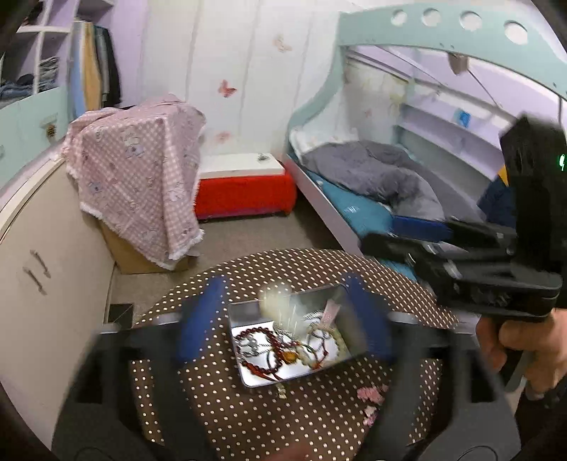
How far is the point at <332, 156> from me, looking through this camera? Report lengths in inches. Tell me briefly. From the viewpoint of this photo, the point at <332, 156> is 55 in away.
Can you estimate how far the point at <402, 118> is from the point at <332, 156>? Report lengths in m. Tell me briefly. The point at <332, 156> and the point at <402, 118> are 1.11 m apart.
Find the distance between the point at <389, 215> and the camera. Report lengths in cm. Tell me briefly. The depth of the point at <389, 215> is 110 cm.
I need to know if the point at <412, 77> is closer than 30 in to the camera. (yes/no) no
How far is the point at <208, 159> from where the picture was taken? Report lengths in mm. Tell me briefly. From the viewpoint of this photo, the point at <208, 159> is 1439 mm away.
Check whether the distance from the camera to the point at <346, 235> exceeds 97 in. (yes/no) no
